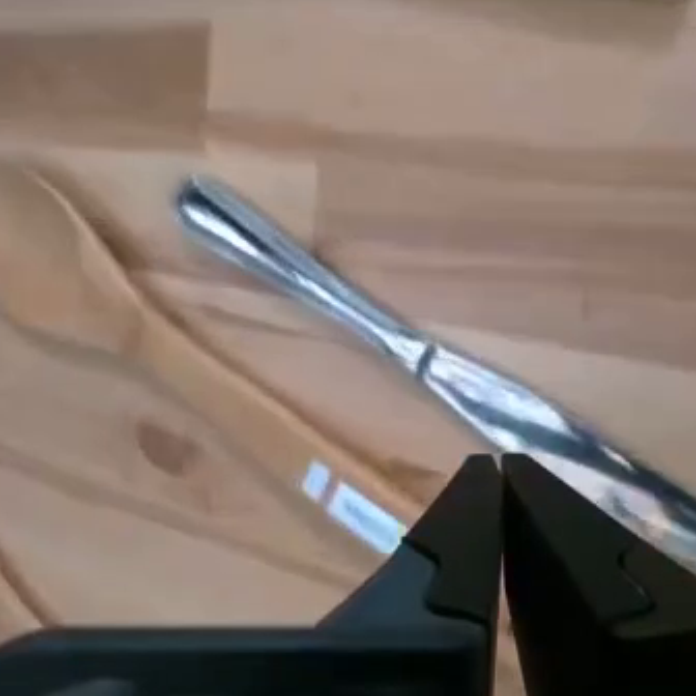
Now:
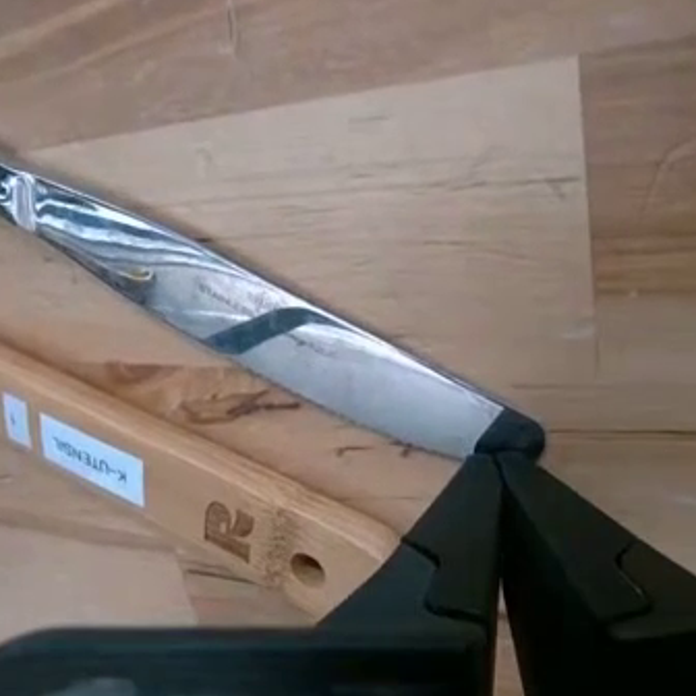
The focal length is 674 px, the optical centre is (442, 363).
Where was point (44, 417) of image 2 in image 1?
[342, 484]
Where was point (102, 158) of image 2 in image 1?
[449, 342]
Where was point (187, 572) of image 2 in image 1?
hidden
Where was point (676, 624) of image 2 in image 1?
on the gripper
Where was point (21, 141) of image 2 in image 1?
[391, 312]
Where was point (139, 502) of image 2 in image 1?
hidden
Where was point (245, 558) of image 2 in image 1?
hidden
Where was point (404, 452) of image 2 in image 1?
hidden
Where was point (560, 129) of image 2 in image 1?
out of view
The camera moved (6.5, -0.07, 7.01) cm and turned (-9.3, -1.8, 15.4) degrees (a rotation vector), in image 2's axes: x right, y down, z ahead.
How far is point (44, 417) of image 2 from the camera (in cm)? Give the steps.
Same point in image 1: (342, 484)
Lens distortion: small
Corrected for the turn = (342, 484) rotated by (9.3, 1.8, -15.4) degrees = (385, 393)
Shift in x = 385 - 44 = 341 px
Pixels from centre = 385 - 442 = -57 px
Depth = (focal length × move right - pixels from centre × move ahead) / shift = (674 × 6.5 - (-57) × 7.01) / 341 = (4381 - (-399.57)) / 341 = 4780.57 / 341 = 14.0 cm
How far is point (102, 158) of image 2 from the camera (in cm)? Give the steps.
Same point in image 1: (449, 342)
Lens distortion: small
Corrected for the turn = (449, 342) rotated by (9.3, 1.8, -15.4) degrees = (450, 228)
Shift in x = 450 - 102 = 348 px
Pixels from centre = 450 - 442 = 8 px
Depth = (focal length × move right - pixels from centre × move ahead) / shift = (674 × 6.5 - 8 × 7.01) / 348 = (4381 - 56.08) / 348 = 4324.92 / 348 = 12.4 cm
